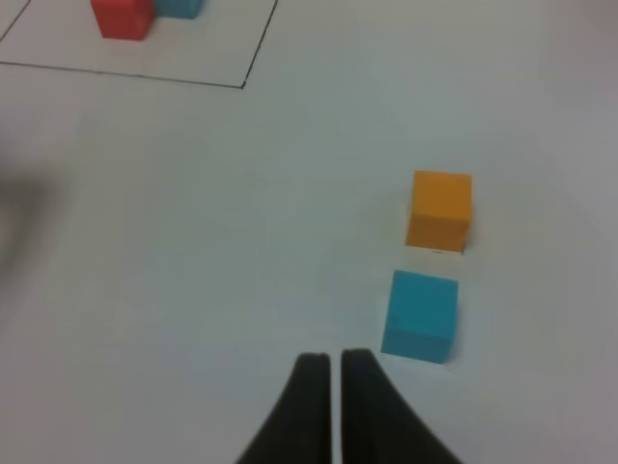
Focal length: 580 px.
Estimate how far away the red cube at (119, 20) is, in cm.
51.8
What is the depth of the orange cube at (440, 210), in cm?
40.7
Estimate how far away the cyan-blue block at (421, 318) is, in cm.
36.3
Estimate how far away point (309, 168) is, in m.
0.466
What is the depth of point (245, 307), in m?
0.395
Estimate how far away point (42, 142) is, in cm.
48.4
